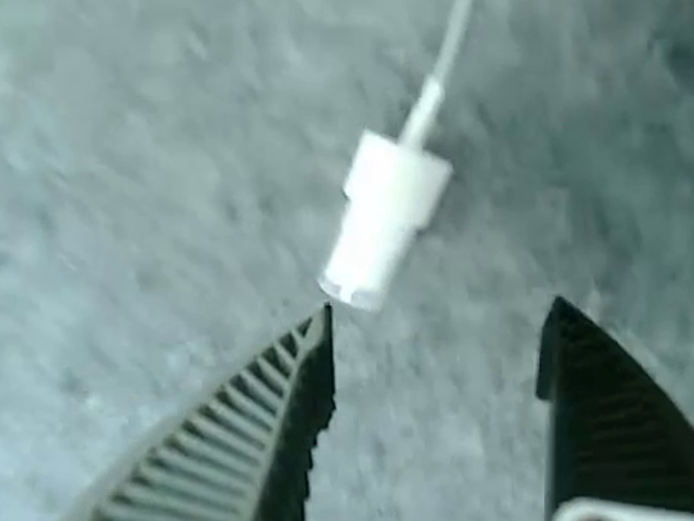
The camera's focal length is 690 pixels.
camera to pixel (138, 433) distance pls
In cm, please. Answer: The camera is 21.6 cm from pixel (138, 433).
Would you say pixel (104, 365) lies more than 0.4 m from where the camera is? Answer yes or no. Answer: no
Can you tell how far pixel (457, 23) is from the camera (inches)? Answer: Looks like 6.8 in.
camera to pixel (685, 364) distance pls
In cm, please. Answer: Pixel (685, 364) sits about 17.0 cm away.
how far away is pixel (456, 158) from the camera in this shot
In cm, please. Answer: Pixel (456, 158) sits about 17.7 cm away.
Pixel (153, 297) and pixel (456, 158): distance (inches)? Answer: About 3.8 in apart.
